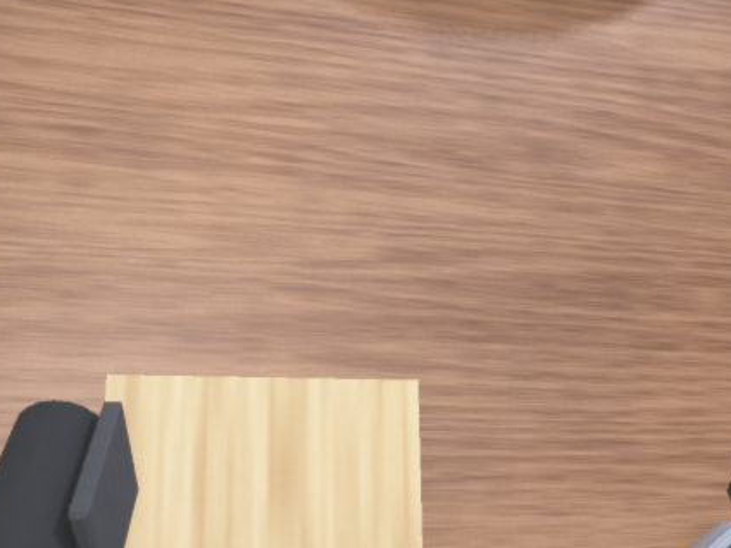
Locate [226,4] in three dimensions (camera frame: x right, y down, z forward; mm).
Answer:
(-31, -61, 191)

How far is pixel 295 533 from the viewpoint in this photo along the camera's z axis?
12.4cm

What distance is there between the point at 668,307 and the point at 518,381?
1.74 inches

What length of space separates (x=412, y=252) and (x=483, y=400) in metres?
0.036

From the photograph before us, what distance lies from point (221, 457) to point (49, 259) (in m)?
0.068

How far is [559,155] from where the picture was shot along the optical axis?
207 millimetres

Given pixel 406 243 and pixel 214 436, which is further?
pixel 406 243

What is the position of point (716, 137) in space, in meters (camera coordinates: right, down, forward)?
(0.090, -0.035, 0.221)

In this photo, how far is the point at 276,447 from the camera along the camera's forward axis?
12.6cm

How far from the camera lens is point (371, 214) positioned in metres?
0.190

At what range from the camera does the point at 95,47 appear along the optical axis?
0.591 feet

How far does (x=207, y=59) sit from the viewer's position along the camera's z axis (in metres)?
0.187

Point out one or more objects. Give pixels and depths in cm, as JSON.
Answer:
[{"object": "cube", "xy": [273, 476], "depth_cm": 12.5}]

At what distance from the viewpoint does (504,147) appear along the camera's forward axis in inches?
7.99

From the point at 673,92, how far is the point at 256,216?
115mm

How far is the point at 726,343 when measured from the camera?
20.8cm
